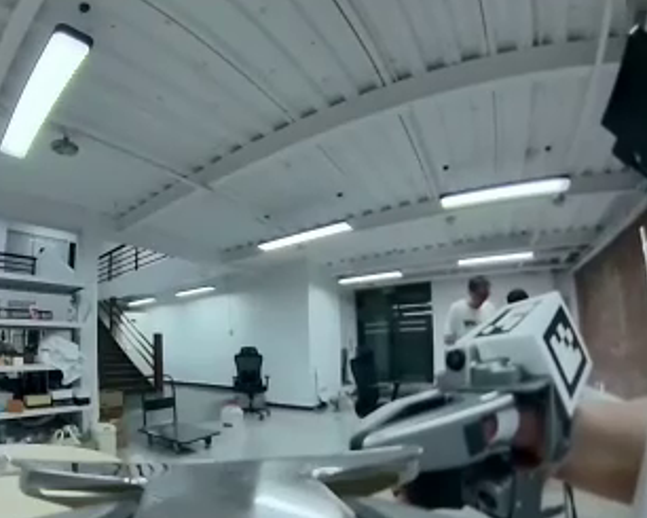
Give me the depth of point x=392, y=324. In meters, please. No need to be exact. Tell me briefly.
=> Looks like 6.7 m.
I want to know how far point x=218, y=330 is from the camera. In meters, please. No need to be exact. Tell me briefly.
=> Around 6.0 m.
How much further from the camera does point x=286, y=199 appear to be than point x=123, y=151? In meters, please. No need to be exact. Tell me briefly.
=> Something like 1.5 m.
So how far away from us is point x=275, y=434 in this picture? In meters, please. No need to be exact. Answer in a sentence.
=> It's 3.8 m away.
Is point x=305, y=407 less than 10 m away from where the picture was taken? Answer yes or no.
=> Yes.
